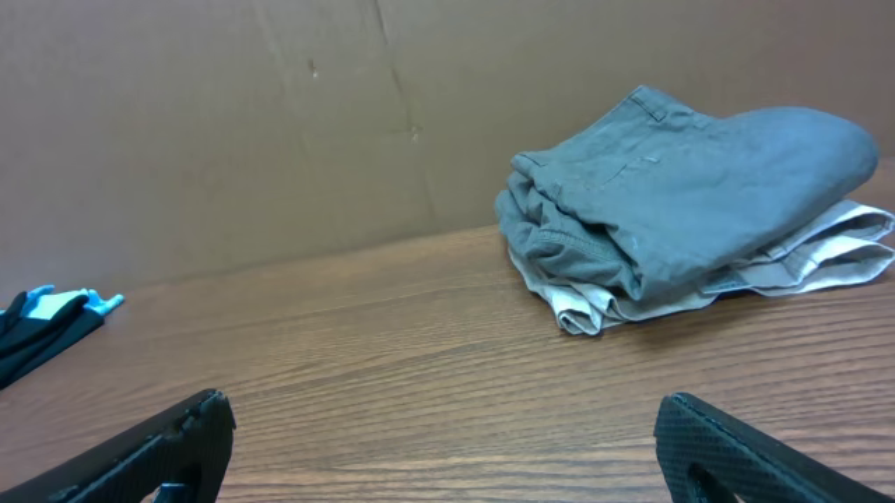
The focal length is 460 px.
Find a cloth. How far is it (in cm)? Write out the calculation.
Location: (657, 197)
Endpoints: (526, 260), (812, 109)
Size in the image = √((812 − 526)² + (260 − 109)²) = 323 px
Physical size ≈ 28.6 cm
Distance = focal length × physical size / size in the image = 460 × 28.6 / 323 = 40.7 cm
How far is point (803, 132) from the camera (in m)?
0.383
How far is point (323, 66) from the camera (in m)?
0.570
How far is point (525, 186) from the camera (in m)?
0.503
